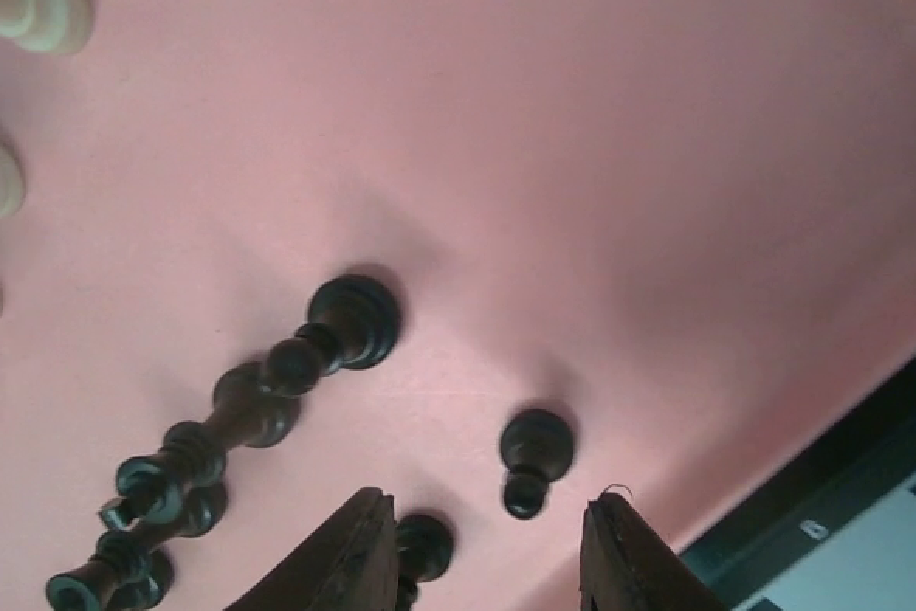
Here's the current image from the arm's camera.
(1) Tool frame: the dark pawn near (351, 332)'s up/down offset from the tool axis? Roughly is fine.
Solution: up 19mm
(2) How far to the left or right of where the gripper is pointing is the dark pawn near (351, 332)? Roughly is fine.
Solution: left 27mm
(3) am I lined up on the small black pawn near (537, 441) to within 20mm
Solution: yep
